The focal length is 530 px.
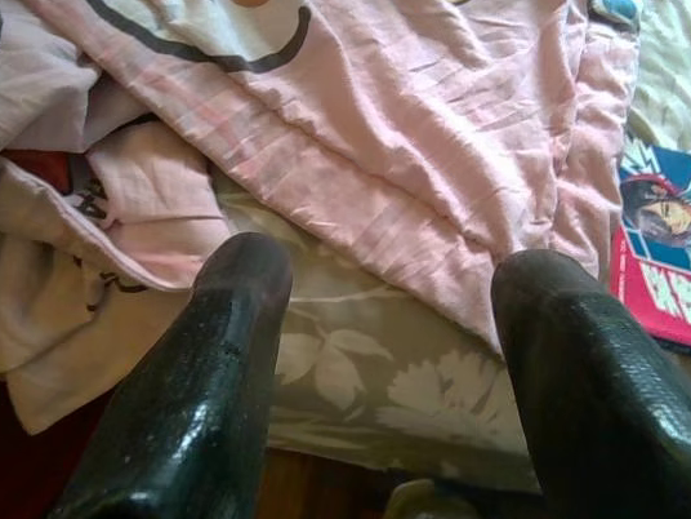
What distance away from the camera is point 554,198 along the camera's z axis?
1.075ft

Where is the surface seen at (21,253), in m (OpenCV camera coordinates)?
(-0.182, -0.003, 0.296)

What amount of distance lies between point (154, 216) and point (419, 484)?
263 millimetres

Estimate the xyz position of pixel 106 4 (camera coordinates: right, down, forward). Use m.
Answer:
(-0.133, -0.141, 0.287)

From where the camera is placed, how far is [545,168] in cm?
33.6

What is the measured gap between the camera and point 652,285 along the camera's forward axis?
31.6cm

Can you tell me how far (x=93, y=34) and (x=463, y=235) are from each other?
0.237 meters

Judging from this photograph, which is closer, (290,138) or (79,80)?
(79,80)

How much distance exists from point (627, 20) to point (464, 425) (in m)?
0.329

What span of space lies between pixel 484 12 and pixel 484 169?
0.472 ft

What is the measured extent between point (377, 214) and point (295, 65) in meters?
0.112

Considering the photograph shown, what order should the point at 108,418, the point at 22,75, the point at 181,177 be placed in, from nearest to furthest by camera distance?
the point at 108,418 < the point at 22,75 < the point at 181,177

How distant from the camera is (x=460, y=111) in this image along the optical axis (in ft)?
1.150

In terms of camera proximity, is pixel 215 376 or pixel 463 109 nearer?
pixel 215 376

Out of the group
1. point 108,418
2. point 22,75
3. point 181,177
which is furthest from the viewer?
point 181,177

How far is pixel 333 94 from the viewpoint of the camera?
1.093 feet

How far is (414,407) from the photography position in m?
0.327

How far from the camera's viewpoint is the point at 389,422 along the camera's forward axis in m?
0.344

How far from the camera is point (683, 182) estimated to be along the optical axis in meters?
0.349

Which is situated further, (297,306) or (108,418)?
(297,306)

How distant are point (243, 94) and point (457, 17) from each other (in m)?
0.170

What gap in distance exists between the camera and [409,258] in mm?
313

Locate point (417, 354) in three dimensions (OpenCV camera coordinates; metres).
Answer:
(0.043, 0.058, 0.319)
